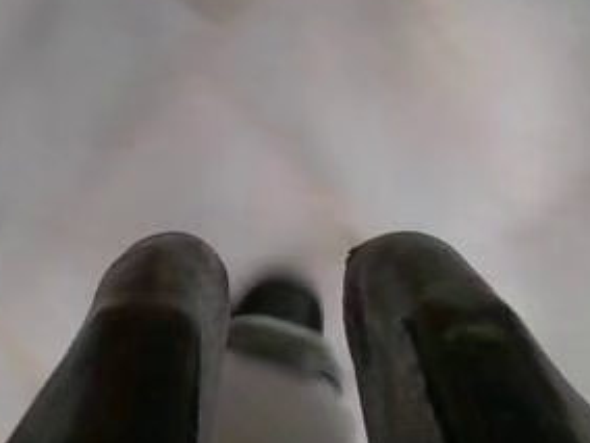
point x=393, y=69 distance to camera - 64.5 centimeters.
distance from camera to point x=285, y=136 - 63.7 centimeters.
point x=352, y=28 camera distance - 64.1 centimeters.
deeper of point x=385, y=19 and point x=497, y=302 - Point x=385, y=19.
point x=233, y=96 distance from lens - 63.2 centimeters.
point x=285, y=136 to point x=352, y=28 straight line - 9.7 centimeters.
